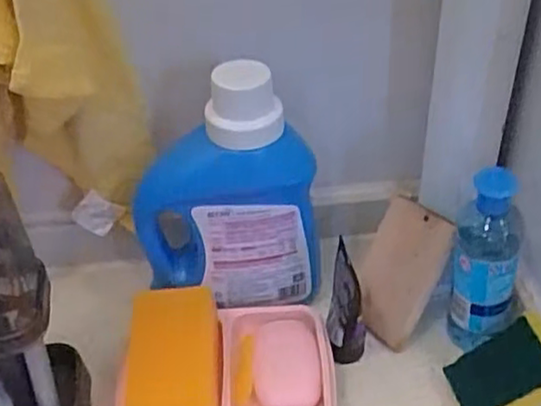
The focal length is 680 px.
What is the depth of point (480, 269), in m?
0.49
